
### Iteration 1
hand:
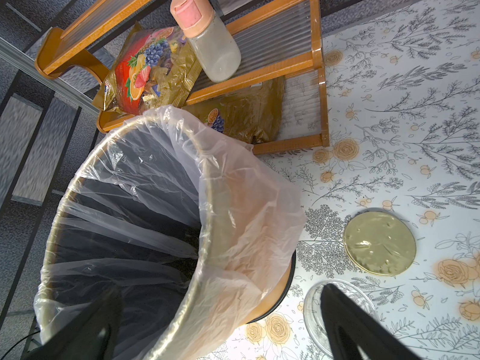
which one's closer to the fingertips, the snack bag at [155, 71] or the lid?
The lid

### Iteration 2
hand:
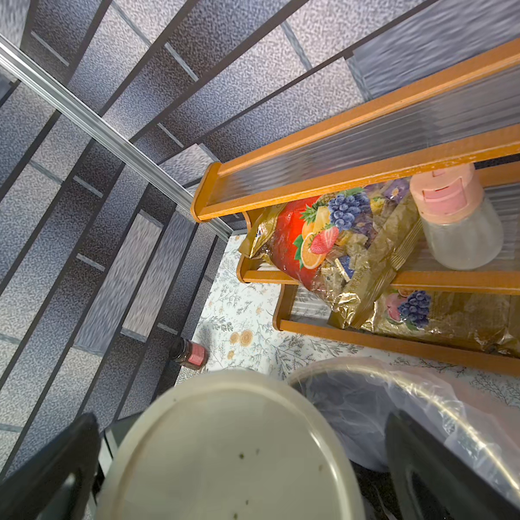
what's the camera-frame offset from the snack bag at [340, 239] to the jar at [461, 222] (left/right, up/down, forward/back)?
2.8 in to the right; 0.2 in up; 4.4 in back
